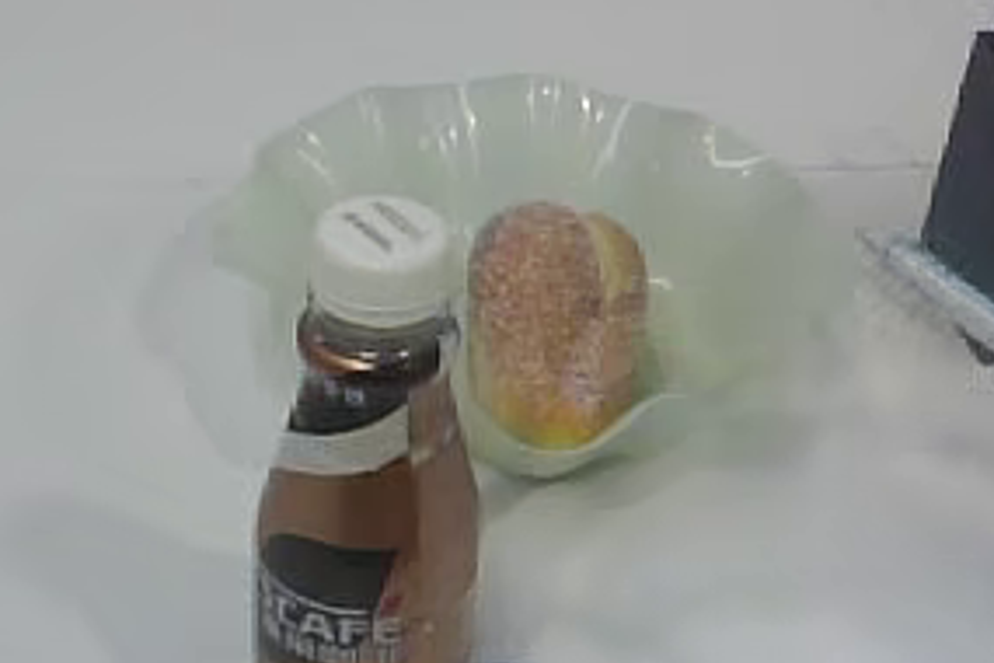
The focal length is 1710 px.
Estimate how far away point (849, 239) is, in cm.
73.2
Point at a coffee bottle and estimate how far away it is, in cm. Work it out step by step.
Position in the image: (367, 532)
Endpoints: (266, 485), (472, 485)
Size in the image = 472 - 266 = 206 px
Real size ~ 5.0 cm
Depth = focal length * real size / size in the image = 1710 * 5.0 / 206 = 41.5 cm
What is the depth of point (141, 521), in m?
0.538
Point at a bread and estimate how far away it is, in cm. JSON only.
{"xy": [559, 280], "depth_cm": 56.8}
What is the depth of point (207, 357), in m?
0.606
